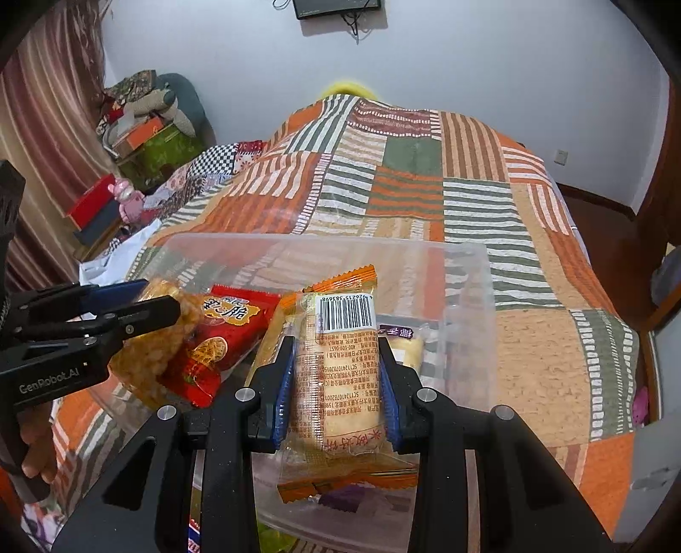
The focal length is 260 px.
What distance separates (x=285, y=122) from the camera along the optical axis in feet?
2.075

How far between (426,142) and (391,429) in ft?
1.671

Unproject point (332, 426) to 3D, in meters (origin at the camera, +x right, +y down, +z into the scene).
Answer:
(0.000, 0.048, 0.079)

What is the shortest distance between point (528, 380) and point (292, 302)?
0.168 meters

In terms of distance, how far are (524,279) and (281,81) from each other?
4.806 feet

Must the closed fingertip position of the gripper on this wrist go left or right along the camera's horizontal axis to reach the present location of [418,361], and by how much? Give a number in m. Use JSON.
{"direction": "right", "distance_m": 0.051}

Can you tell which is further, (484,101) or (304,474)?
(484,101)

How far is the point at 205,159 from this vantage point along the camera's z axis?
2.808ft

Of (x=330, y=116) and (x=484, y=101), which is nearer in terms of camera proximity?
(x=330, y=116)

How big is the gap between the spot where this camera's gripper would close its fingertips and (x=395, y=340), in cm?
4.9

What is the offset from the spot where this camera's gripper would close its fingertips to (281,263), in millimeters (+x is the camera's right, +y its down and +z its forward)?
(-39, -50, 61)

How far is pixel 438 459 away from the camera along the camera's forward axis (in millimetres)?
50

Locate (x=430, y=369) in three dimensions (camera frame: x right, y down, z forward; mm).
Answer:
(68, 61, 168)

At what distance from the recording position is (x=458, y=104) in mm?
1000

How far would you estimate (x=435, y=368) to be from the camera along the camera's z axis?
16.8 cm

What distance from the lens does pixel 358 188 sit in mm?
399

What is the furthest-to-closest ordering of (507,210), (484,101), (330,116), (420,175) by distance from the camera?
(484,101)
(330,116)
(420,175)
(507,210)

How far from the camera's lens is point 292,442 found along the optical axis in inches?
3.09

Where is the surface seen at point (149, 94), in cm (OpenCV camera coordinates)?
(-113.0, -115.8, 99.6)

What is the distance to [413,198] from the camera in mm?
382

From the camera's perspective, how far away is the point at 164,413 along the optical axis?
0.197 feet

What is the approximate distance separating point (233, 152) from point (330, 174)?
0.632 metres

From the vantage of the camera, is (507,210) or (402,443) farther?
(507,210)

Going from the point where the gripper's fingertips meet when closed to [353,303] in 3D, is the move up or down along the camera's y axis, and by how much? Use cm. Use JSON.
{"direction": "up", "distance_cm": 2.7}

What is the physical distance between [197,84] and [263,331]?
173.6cm

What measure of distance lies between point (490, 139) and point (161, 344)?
59.3 cm

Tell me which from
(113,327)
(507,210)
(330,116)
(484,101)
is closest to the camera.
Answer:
(113,327)
